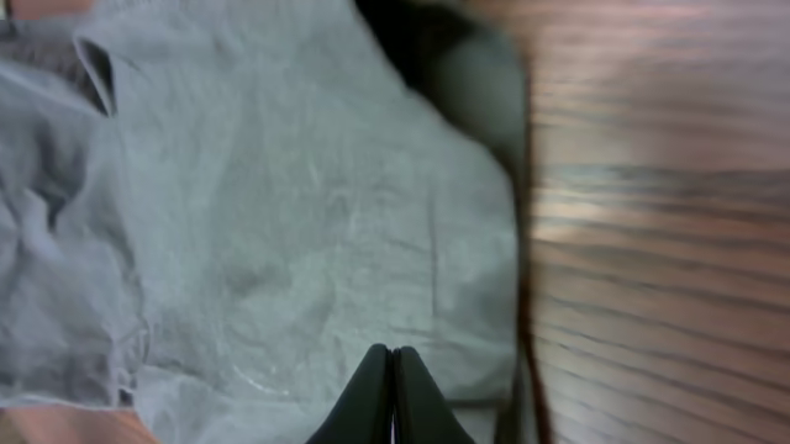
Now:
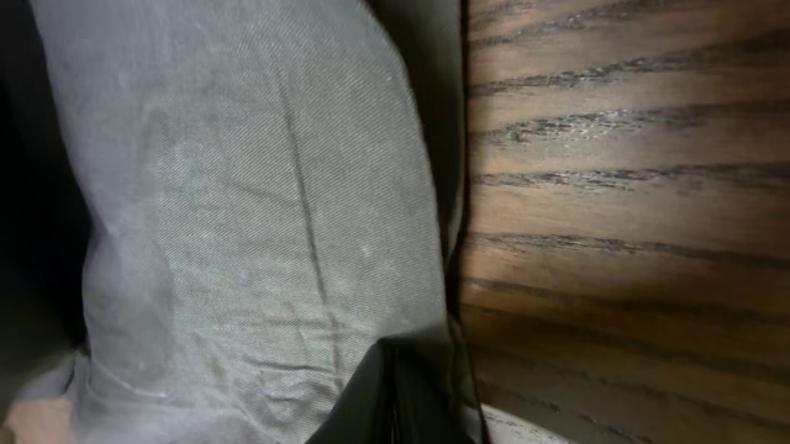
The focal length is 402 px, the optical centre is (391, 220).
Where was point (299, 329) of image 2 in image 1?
[413, 338]
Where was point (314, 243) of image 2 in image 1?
[442, 283]
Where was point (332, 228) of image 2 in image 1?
[459, 276]
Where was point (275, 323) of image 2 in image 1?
[393, 331]
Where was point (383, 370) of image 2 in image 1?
on the gripper
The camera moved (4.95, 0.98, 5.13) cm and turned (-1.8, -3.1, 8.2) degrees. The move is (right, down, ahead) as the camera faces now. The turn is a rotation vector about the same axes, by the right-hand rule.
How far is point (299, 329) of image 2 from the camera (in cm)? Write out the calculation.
Match in image 1: (413, 338)
Lens distortion: small
Corrected for the turn = (413, 338) rotated by (1.8, 3.1, -8.2) degrees = (450, 319)
Parallax in x = 450 − 299 = 151 px
Pixels from centre = 450 − 391 = 59 px
Depth = (focal length × move right − pixels from centre × move ahead) ÷ parallax = (402 × 4.95 − 59 × 5.13) ÷ 151 = (1989.9 − 302.67) ÷ 151 = 1687.23 ÷ 151 = 11.2 cm
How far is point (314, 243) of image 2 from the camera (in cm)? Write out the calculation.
Match in image 1: (442, 283)
Lens distortion: small
Corrected for the turn = (442, 283) rotated by (1.8, 3.1, -8.2) degrees = (472, 261)
Parallax in x = 472 − 314 = 158 px
Pixels from centre = 472 − 391 = 81 px
Depth = (focal length × move right − pixels from centre × move ahead) ÷ parallax = (402 × 4.95 − 81 × 5.13) ÷ 158 = (1989.9 − 415.53) ÷ 158 = 1574.37 ÷ 158 = 10.0 cm
